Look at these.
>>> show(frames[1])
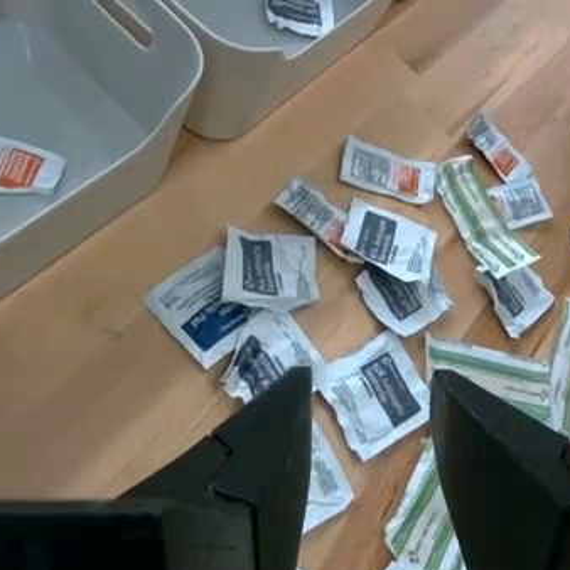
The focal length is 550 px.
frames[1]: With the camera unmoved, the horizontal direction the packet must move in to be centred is left.
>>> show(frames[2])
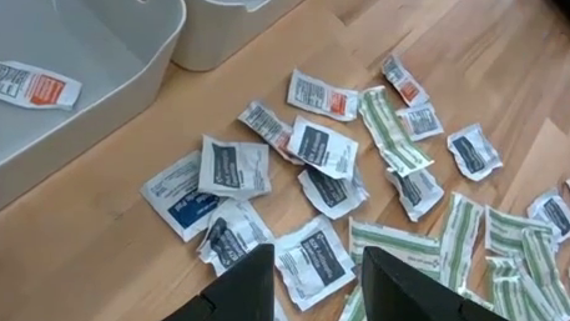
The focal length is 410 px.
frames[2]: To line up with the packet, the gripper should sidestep left.
